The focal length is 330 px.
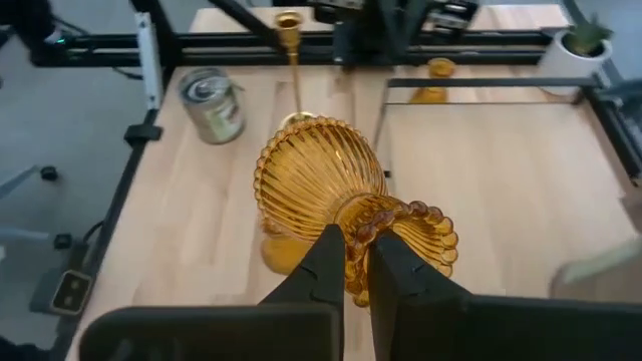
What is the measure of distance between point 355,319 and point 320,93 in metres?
0.369

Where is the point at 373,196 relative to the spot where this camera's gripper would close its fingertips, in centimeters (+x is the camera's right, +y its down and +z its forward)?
(1.1, -1.3, 1.5)

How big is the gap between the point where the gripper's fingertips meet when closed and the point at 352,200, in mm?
22

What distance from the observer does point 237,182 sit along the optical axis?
48.2 centimetres

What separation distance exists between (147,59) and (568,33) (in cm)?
68.9

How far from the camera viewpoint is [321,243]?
8.7 cm

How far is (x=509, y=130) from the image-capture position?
32.7 cm

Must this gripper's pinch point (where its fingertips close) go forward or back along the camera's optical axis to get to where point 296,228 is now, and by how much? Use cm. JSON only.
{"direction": "forward", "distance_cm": 3.3}

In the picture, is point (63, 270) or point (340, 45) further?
point (340, 45)

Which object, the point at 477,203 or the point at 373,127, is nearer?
the point at 477,203

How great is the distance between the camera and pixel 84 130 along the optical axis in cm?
165.3

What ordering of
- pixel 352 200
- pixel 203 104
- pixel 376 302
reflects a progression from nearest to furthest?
pixel 376 302, pixel 352 200, pixel 203 104

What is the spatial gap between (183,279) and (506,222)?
37.0 centimetres

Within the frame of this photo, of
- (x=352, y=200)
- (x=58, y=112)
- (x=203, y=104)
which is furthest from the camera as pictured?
(x=58, y=112)

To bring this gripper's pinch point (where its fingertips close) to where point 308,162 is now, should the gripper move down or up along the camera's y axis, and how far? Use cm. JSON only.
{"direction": "up", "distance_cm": 2.7}

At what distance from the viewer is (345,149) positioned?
15.1 centimetres

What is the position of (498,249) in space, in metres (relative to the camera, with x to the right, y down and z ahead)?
(0.149, 0.055, 0.267)

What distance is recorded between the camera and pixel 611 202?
0.284 metres

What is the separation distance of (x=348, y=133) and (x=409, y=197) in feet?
0.513

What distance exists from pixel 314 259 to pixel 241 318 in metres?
0.044

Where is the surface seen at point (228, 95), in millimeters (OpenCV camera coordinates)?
(-128, -123, 462)

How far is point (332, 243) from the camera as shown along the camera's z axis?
87 mm

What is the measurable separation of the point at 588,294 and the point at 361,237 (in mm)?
210

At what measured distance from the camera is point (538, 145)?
0.317m

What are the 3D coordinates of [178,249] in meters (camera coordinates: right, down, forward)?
(-0.187, 0.089, 0.432)

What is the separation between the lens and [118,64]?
62.3cm

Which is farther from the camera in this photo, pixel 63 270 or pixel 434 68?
pixel 434 68
